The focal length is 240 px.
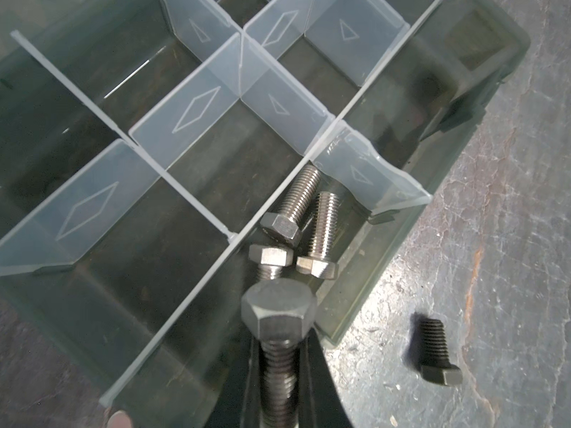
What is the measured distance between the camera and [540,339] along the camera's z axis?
189 mm

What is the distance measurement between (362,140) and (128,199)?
133 millimetres

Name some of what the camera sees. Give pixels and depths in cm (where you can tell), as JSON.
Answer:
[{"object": "silver screw", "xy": [279, 315]}, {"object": "black screw", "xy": [436, 353], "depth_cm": 15.9}]

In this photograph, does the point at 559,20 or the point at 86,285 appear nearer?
the point at 86,285

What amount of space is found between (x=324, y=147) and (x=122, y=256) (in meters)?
0.14

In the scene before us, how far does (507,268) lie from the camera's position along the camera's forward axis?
193 mm

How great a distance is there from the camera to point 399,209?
0.14m

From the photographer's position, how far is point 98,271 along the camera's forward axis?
140 millimetres

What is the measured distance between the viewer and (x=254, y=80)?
0.14 m

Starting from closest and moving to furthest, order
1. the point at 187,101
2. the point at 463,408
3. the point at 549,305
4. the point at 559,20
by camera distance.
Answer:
the point at 187,101, the point at 463,408, the point at 549,305, the point at 559,20

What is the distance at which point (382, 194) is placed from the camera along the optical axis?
145 millimetres

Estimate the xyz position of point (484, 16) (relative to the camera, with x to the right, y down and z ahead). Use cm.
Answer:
(13.7, -12.8, 16.6)

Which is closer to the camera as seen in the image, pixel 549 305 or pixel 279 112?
pixel 279 112

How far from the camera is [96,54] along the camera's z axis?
13.4 centimetres

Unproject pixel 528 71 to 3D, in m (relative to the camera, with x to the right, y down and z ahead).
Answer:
(0.227, -0.125, 0.226)

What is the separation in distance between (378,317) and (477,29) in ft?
0.67

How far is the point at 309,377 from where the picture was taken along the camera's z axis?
2.46 inches

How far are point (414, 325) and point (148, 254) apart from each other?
0.603 feet
